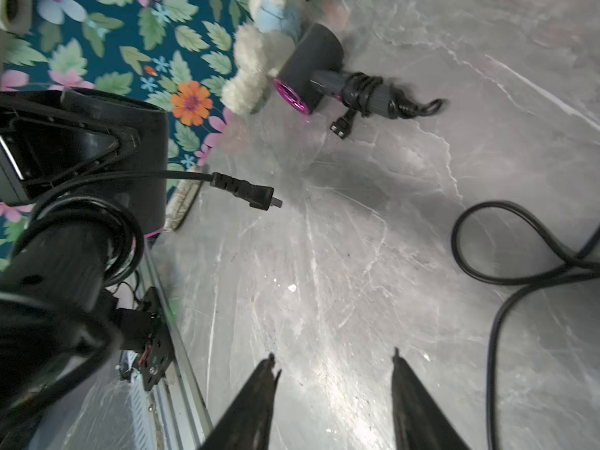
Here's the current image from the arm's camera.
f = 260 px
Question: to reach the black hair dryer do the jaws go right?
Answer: No.

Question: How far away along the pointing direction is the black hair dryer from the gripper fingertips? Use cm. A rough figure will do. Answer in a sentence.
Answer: Moving straight along its axis, the tool tip reaches the level of the black hair dryer after 40 cm.

